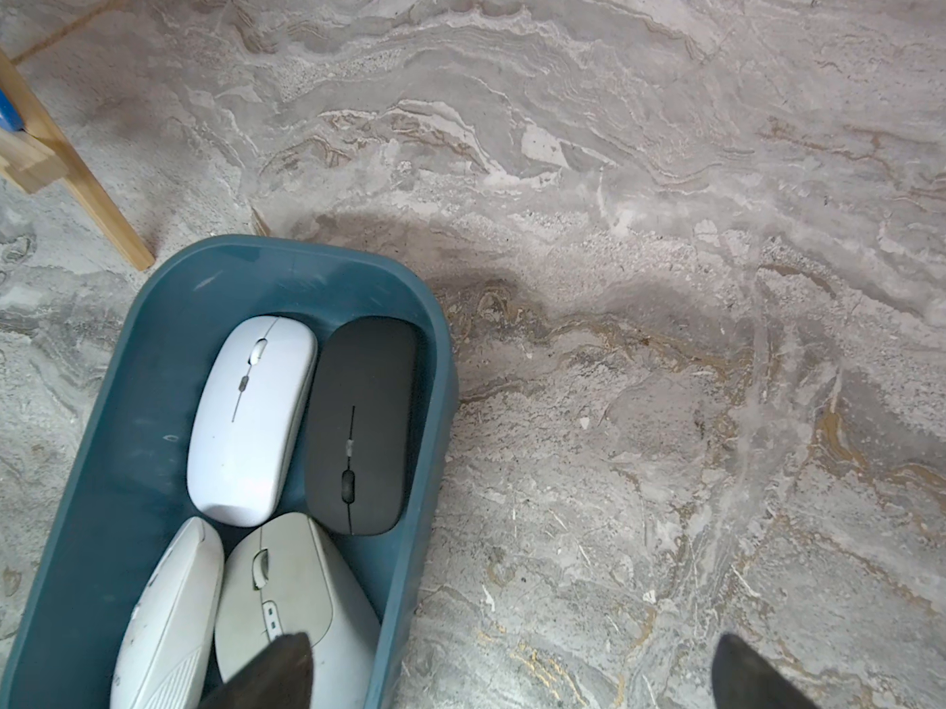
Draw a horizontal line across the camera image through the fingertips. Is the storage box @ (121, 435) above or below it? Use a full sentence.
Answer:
The storage box @ (121, 435) appears above the fingertips in the camera image.
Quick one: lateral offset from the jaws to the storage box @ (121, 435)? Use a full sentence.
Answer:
The side offset from the fingertips to the storage box @ (121, 435) works out to 19 centimeters left.
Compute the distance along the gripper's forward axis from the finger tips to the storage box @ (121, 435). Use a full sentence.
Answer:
The storage box @ (121, 435) lies ahead of the gripper tips, along the gripper axis, by 13 centimeters.
